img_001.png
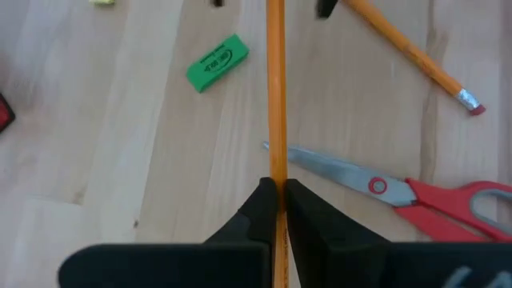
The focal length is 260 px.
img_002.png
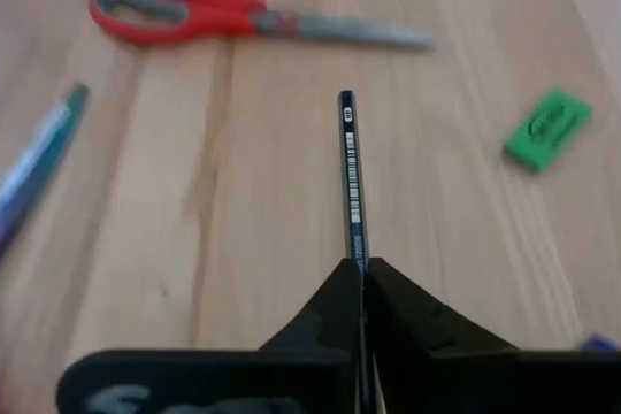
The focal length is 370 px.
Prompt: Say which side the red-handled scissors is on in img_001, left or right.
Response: right

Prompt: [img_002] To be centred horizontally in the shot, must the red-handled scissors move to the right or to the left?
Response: right

